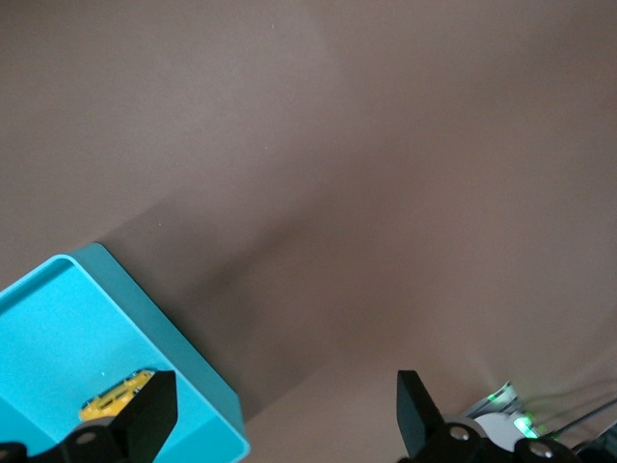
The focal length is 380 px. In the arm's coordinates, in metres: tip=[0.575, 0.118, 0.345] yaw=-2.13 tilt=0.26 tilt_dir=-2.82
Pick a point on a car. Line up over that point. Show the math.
Car: pixel (116, 395)
Where the gripper would land: (250, 219)
Gap right in the picture ≈ -0.189 m
Gap up in the picture ≈ -0.215 m
Picture right, in the arm's axes = (cos(yaw), sin(yaw)) = (cos(-2.13), sin(-2.13)) = (-0.531, -0.848)
Picture up, in the arm's axes = (-sin(yaw), cos(yaw)) = (0.848, -0.531)
Move = gap right × picture right + gap up × picture up = -0.189 × (-0.531, -0.848) + (-0.215) × (0.848, -0.531) = (-0.082, 0.274) m
New position = tip + move = (0.575, 0.118) + (-0.082, 0.274) = (0.493, 0.392) m
Distance to move = √((-0.082)² + 0.274²) = 0.286 m
Lined up before the move (within 0.02 m)? 0.286 ≥ 0.02, so no
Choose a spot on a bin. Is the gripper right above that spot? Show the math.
Bin: pixel (146, 318)
Where the gripper would land: (250, 219)
Gap right in the picture ≈ -0.128 m
Gap up in the picture ≈ -0.095 m
Picture right, in the arm's axes = (cos(yaw), sin(yaw)) = (cos(-2.13), sin(-2.13)) = (-0.531, -0.848)
Picture up, in the arm's axes = (-sin(yaw), cos(yaw)) = (0.848, -0.531)
Move = gap right × picture right + gap up × picture up = -0.128 × (-0.531, -0.848) + (-0.095) × (0.848, -0.531) = (-0.013, 0.159) m
New position = tip + move = (0.575, 0.118) + (-0.013, 0.159) = (0.562, 0.277) m
Distance to move = √((-0.013)² + 0.159²) = 0.160 m
Lined up (within 0.02 m)? 0.160 ≥ 0.02, so no
